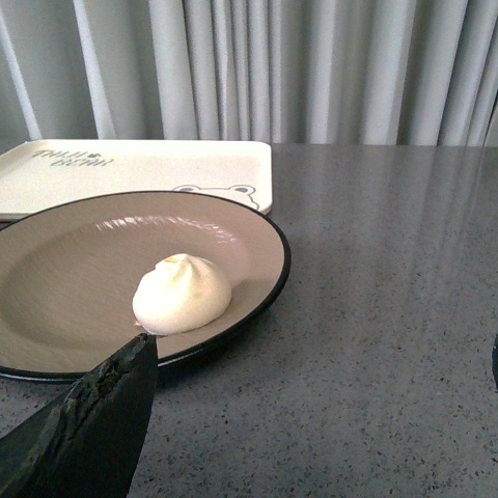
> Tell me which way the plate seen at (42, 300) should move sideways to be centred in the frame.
right
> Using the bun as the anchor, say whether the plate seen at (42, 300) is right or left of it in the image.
left
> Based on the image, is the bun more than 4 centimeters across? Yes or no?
yes
